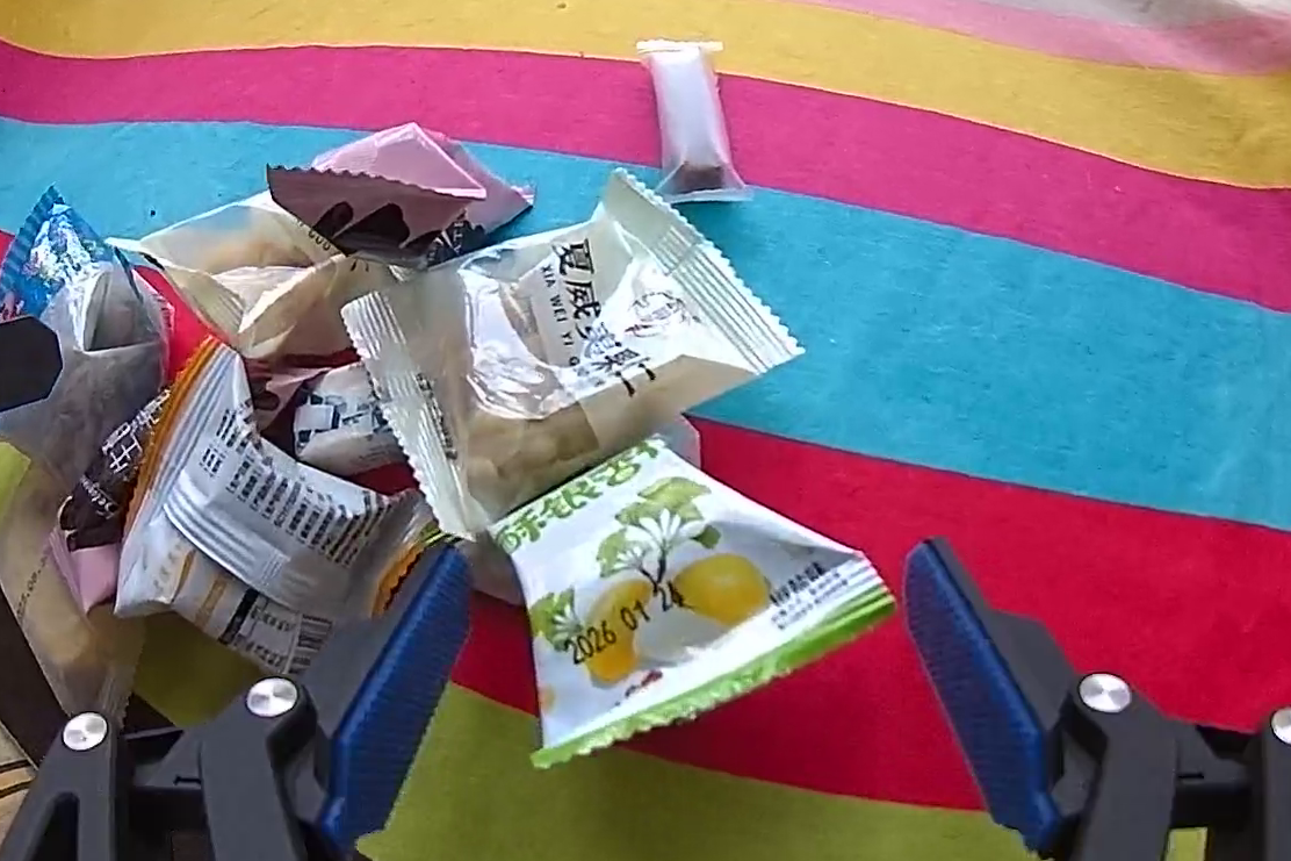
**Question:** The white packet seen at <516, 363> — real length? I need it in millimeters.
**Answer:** Best guess, 76 mm.

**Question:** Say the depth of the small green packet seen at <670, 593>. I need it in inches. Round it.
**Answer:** 4 in from the camera.

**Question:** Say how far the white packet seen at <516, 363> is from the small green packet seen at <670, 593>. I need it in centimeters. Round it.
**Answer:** Best guess: 5 cm.

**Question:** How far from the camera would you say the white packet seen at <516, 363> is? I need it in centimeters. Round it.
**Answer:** 13 cm or so.

